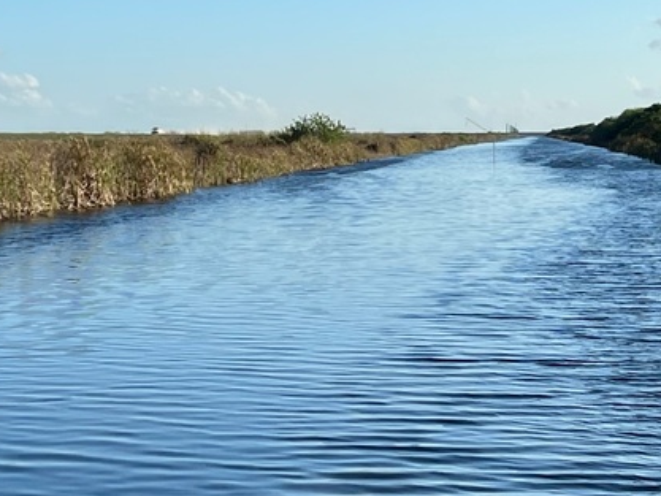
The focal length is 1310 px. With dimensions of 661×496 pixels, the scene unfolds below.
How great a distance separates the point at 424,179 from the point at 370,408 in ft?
193

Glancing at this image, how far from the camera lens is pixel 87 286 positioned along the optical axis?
865 inches

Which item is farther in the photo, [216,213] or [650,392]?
[216,213]

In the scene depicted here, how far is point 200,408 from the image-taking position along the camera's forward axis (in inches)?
473

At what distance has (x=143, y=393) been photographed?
12.7 metres

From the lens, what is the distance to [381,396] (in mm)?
12447

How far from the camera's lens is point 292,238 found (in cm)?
3173

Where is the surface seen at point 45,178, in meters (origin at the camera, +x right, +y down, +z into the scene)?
(-8.61, -2.11, 39.60)

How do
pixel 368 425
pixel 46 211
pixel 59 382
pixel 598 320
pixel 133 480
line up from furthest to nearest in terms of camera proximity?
pixel 46 211, pixel 598 320, pixel 59 382, pixel 368 425, pixel 133 480

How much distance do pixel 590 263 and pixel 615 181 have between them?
3808 cm

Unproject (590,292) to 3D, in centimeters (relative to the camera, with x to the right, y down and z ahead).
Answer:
(419, 71, 2115)

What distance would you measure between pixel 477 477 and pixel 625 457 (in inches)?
55.9

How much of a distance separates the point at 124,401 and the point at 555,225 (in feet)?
83.8

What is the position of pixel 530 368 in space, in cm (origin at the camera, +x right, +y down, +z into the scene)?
(215, 129, 1416)

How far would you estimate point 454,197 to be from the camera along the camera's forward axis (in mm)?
52492

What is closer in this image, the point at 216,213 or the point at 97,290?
the point at 97,290

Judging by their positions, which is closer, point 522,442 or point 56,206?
point 522,442

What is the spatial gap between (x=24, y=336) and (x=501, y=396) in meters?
6.94

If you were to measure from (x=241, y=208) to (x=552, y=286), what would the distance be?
22.9 meters

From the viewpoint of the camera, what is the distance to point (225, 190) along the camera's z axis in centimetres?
5636

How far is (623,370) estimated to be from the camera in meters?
14.1

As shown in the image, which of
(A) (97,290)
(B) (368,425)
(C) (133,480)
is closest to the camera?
(C) (133,480)

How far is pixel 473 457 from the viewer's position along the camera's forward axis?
10.0 meters
